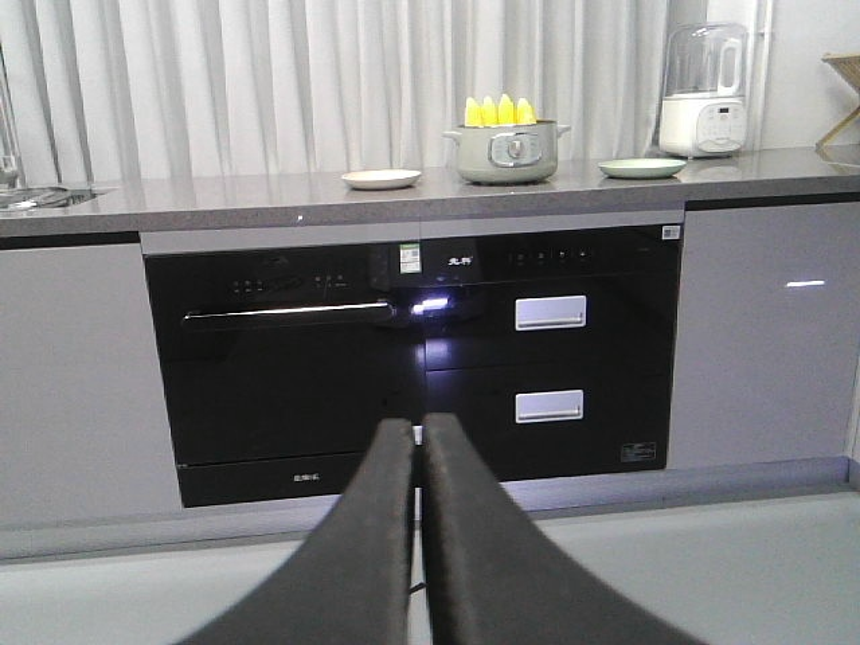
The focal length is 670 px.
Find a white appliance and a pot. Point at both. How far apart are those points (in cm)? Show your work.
White appliance: pixel (703, 113), depth ≈ 183.0 cm
Pot: pixel (493, 153), depth ≈ 149.9 cm
Difference across the image ≈ 63.3 cm
Depth difference = 183.0 - 149.9 = 33.1 cm
Total distance = √(difference across the image² + depth difference²) = √(63.3² + 33.1²) = 71.4 cm
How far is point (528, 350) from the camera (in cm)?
155.2
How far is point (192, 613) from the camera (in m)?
1.417
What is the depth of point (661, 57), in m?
1.964
